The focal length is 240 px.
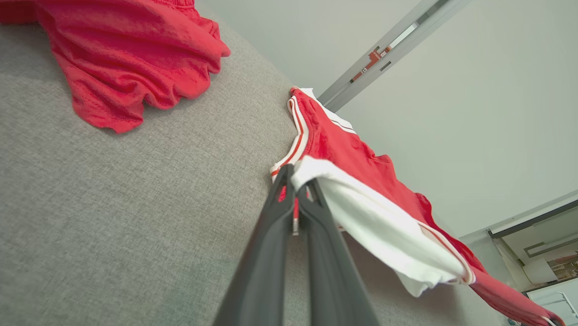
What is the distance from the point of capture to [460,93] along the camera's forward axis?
0.706m

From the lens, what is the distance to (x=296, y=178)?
95 millimetres

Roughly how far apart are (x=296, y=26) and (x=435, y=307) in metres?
0.683

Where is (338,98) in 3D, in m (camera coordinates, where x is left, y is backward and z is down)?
(-0.160, -0.762, -0.208)

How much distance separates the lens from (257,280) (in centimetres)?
5.8

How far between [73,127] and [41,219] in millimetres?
59

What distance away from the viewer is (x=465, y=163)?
86.6 centimetres

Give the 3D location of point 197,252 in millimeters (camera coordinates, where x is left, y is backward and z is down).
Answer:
(60, -156, 59)

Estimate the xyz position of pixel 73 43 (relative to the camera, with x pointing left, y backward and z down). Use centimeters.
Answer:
(13.7, -14.2, -7.6)

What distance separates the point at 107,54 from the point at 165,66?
0.040 meters

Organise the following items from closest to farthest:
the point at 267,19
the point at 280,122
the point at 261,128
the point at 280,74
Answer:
the point at 261,128, the point at 280,122, the point at 280,74, the point at 267,19

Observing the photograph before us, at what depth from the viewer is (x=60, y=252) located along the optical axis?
11.4cm

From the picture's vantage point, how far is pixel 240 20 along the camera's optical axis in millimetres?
646

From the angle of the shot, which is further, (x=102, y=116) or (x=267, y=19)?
(x=267, y=19)

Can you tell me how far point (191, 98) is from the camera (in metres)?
0.218

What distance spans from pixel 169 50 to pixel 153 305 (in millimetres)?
172

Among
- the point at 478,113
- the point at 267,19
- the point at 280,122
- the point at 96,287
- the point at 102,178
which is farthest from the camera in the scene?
the point at 478,113

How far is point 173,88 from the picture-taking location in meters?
0.180

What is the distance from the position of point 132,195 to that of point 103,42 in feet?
0.331

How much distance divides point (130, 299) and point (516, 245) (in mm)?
4966

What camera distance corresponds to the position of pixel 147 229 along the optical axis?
0.144m

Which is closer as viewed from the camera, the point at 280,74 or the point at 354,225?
the point at 354,225

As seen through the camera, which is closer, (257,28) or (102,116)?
(102,116)
